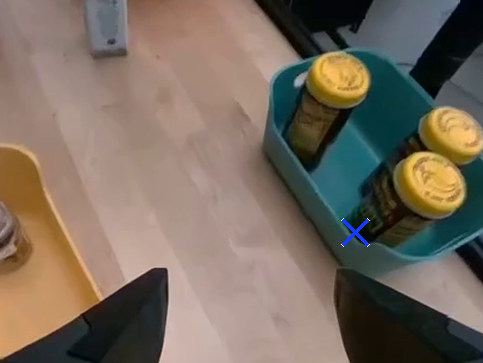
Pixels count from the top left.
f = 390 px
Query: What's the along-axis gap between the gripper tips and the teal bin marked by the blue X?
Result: 21.5 cm
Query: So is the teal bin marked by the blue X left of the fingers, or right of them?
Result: Right
